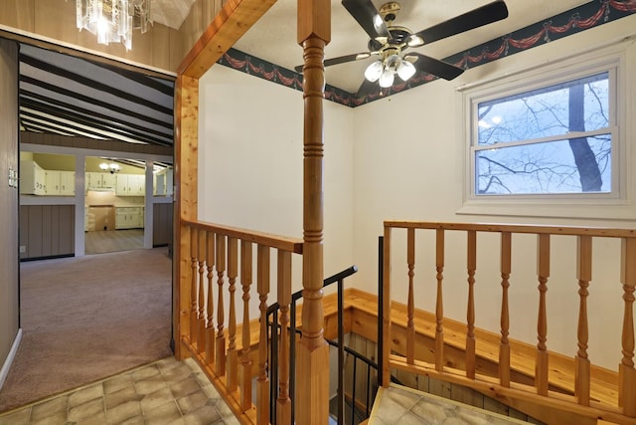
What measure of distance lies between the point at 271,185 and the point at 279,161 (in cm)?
26

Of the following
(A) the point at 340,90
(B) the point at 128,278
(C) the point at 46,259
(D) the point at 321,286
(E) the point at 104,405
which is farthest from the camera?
(C) the point at 46,259

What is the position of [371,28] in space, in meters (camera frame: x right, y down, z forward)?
(0.31, -1.08, 1.66)

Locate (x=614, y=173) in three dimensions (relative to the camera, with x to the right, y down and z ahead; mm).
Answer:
(2050, -268, 1954)

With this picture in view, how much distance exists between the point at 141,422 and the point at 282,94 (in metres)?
2.78

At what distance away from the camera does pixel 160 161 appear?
6.85 m

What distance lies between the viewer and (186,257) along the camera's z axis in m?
2.04

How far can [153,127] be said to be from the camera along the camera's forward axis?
5.23 metres

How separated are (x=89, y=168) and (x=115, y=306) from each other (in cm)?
861

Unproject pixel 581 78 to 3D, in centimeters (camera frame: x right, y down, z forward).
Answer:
(195, -99, 209)

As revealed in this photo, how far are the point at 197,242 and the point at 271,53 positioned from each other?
6.21 feet

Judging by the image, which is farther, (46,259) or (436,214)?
(46,259)

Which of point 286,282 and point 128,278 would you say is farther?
point 128,278

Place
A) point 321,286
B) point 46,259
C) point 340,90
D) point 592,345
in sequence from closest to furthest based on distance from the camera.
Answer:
point 321,286 < point 592,345 < point 340,90 < point 46,259

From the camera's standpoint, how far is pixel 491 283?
250cm

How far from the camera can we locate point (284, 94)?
293cm

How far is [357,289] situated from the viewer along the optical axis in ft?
11.7

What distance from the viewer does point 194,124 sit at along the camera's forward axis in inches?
81.3

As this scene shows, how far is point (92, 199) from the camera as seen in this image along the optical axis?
9.50 metres

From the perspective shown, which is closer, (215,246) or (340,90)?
(215,246)

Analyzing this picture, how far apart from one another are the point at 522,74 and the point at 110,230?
11.8 meters

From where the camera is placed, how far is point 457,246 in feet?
8.88

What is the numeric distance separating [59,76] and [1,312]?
10.0ft
